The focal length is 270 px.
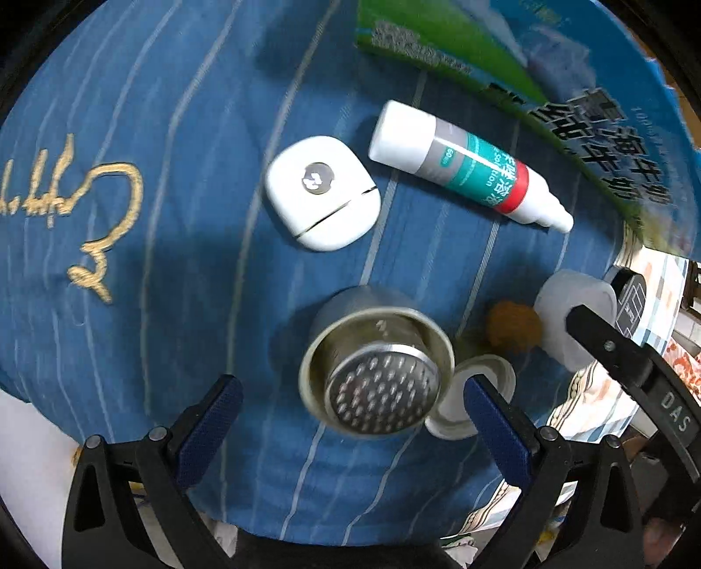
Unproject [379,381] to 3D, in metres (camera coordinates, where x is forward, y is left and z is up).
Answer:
(0.101, -0.011, -0.033)

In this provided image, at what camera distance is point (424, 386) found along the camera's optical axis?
0.10 meters

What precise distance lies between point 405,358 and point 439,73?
157 mm

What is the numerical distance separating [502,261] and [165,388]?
9.69 inches

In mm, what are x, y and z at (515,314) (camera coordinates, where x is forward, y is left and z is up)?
(139, -97, -11)

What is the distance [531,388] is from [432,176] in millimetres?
182

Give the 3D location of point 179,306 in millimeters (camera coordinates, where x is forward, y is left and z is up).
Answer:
(140, 105, -6)

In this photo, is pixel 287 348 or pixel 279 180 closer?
pixel 279 180

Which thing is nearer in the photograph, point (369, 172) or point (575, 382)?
point (369, 172)

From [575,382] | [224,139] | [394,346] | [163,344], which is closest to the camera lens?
[394,346]

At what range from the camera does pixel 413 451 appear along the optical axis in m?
0.18

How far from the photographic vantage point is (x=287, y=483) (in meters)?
0.18

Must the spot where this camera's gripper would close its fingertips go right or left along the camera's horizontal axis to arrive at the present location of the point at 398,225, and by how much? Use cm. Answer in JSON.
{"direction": "right", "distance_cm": 2.5}

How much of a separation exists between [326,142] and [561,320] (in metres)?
0.17

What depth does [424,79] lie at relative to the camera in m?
0.12

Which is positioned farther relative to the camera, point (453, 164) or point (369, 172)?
point (369, 172)

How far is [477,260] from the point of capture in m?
0.15

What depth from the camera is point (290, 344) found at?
0.496 feet

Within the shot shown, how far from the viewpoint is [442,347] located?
11.5 cm

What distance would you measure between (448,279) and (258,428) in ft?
0.52

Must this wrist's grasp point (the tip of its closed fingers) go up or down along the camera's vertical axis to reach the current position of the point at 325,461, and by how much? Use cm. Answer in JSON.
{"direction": "down", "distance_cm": 9.0}

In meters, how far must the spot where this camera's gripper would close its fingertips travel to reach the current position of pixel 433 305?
0.06

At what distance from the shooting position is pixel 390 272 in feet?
0.48

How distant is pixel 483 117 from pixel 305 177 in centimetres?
11.7

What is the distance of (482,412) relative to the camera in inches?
3.63

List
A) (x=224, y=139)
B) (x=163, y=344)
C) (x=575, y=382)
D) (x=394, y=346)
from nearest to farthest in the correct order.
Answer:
(x=394, y=346) → (x=224, y=139) → (x=163, y=344) → (x=575, y=382)

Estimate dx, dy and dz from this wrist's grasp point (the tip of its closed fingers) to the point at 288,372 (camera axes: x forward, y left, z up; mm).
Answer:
(25, 39, -11)
